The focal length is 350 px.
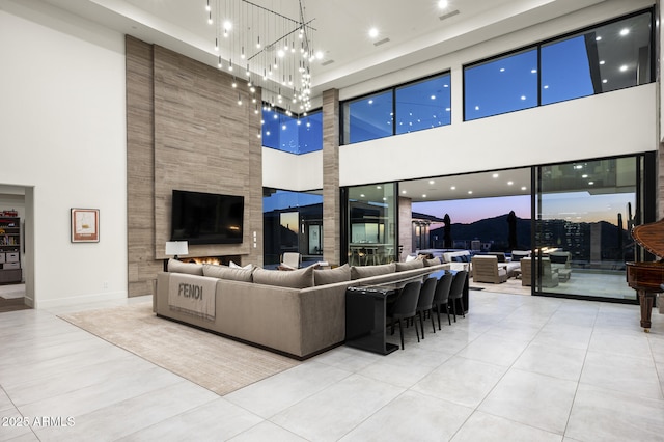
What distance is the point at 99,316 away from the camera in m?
5.70

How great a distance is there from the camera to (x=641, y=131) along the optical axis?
20.6 feet

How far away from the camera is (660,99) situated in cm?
580

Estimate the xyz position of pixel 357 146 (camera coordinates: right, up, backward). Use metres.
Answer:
(0.73, 2.14, -10.15)

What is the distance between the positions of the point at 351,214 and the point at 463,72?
4709 mm

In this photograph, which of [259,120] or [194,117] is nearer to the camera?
[194,117]

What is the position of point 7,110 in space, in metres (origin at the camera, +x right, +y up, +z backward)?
(-5.66, 1.93, -6.13)

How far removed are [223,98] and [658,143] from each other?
9.32m

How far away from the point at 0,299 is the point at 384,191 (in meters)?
9.07

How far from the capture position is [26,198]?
22.1 feet

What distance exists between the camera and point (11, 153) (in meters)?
6.14

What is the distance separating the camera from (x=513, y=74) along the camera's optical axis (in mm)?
7703

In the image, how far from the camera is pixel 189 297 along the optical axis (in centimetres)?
498

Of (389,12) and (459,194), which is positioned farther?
(459,194)

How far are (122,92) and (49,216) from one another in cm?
295

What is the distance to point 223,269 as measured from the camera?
4793mm

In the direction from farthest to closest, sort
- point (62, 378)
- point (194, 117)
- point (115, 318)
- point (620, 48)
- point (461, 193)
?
point (461, 193) > point (194, 117) > point (620, 48) > point (115, 318) > point (62, 378)

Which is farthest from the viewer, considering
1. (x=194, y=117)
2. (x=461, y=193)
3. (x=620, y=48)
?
(x=461, y=193)

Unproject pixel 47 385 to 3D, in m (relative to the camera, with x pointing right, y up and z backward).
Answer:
(-2.55, -1.47, -3.15)

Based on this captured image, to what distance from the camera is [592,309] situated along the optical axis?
6.09 metres

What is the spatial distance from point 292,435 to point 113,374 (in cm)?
212

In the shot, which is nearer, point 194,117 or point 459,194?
point 194,117

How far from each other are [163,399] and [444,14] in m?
8.16
